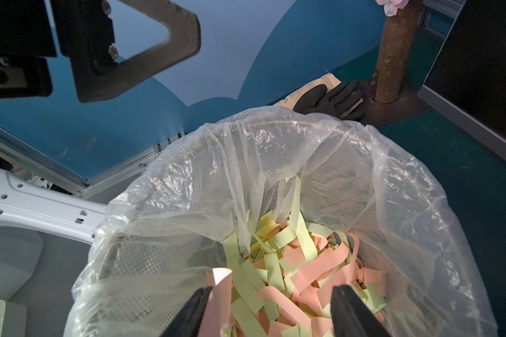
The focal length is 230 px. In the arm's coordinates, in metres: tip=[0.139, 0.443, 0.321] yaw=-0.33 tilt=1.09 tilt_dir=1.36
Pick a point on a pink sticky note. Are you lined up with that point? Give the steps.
Pink sticky note: pixel (221, 294)
Going straight down, the gripper lands at: (308, 326)
Offset right in the picture ≈ -0.020 m
Offset up in the picture ≈ 0.002 m
Picture right, in the arm's axes = (cos(yaw), sin(yaw)) = (cos(-0.33), sin(-0.33)) = (0.946, -0.324)
Picture up, in the arm's axes = (-sin(yaw), cos(yaw)) = (0.324, 0.946)
Move = offset right × picture right + offset up × picture up = -0.020 × (0.946, -0.324) + 0.002 × (0.324, 0.946) = (-0.018, 0.008) m
Target = tip + move = (0.139, 0.443) + (-0.018, 0.008) = (0.121, 0.451) m
Length of the move = √((-0.018)² + 0.008²) = 0.01970 m
Lined up (within 0.02 m)? 0.01970 < 0.02, so yes
